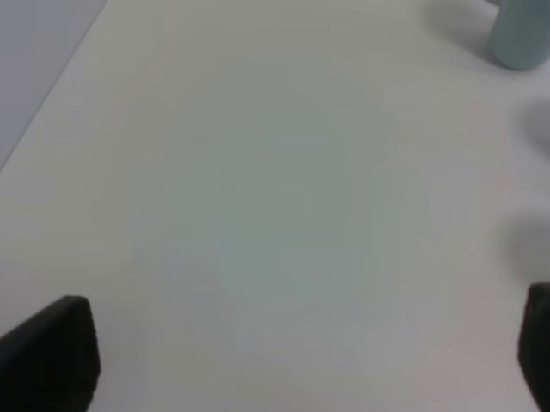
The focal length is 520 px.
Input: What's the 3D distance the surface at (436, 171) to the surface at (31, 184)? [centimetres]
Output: 32 cm or so.
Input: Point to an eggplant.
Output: I don't see an eggplant.
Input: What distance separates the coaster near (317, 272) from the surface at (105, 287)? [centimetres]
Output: I can't spot any coaster.
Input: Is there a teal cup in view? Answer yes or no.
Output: yes
